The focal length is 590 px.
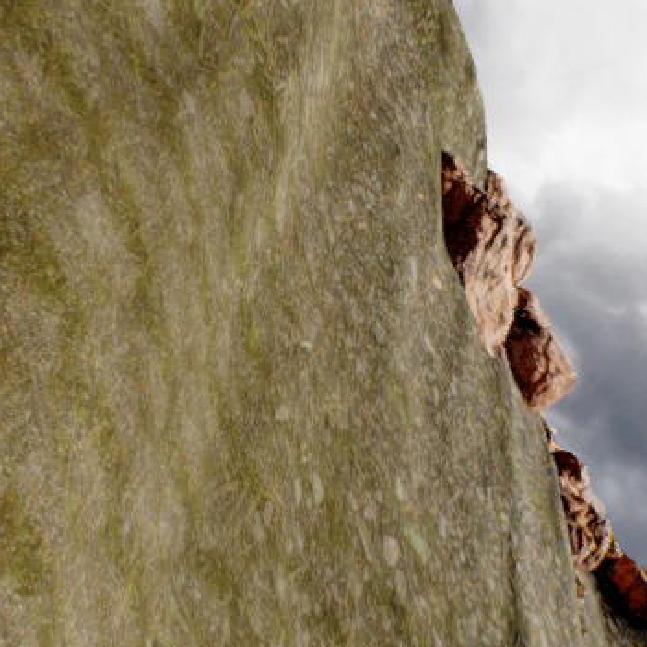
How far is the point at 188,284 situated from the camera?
15670 millimetres

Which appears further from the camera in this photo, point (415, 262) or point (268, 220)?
point (415, 262)

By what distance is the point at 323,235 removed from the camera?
28.5m

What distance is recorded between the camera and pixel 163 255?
14.3m

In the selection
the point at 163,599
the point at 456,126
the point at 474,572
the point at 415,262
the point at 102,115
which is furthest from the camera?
the point at 456,126

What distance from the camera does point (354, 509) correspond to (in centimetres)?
2475

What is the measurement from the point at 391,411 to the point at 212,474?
14.7 meters

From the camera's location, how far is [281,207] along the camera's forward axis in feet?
76.6

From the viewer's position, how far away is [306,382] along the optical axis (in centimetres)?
2401

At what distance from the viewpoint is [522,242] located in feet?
251

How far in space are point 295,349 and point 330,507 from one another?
6.30 m

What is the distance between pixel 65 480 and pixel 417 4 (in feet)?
183

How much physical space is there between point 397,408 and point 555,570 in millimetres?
22794

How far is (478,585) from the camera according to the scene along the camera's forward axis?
32.3 m

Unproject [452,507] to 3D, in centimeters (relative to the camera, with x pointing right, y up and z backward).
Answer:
(696, -1009, -3352)

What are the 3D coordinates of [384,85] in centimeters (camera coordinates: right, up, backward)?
(438, 1772, -4382)

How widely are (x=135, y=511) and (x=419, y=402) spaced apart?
23960mm

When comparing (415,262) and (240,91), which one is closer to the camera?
(240,91)

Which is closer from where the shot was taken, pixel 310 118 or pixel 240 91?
pixel 240 91

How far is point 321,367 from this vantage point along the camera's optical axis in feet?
83.7

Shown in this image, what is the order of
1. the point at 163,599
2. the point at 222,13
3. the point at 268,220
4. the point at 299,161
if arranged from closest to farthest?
the point at 163,599 < the point at 222,13 < the point at 268,220 < the point at 299,161

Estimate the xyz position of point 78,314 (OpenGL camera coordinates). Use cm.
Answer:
(-474, 19, -1099)

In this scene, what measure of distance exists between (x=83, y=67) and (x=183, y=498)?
10.9 meters
